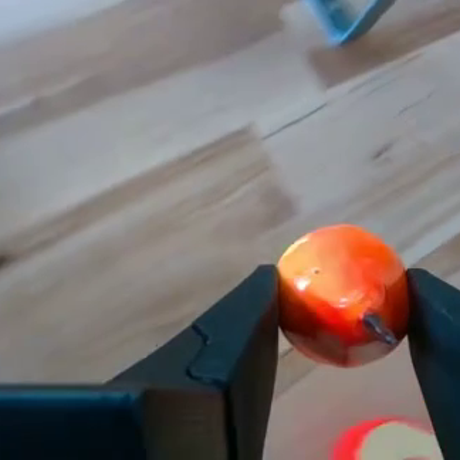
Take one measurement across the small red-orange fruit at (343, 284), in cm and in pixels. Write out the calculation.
Actual span ≈ 3.0 cm
Edges: (341, 224), (346, 366)
Span in the image = √((346 - 341)² + (366 - 224)²) = 142 px
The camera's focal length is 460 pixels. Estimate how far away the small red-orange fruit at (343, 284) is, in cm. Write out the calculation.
Depth = focal length × actual span / span in the image = 460 × 3.0 / 142 = 9.7 cm
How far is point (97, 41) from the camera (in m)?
0.180
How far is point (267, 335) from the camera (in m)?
0.082
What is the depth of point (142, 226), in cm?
17.3
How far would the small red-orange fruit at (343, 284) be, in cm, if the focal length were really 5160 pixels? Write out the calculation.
Depth = focal length × actual span / span in the image = 5160 × 3.0 / 142 = 109.0 cm
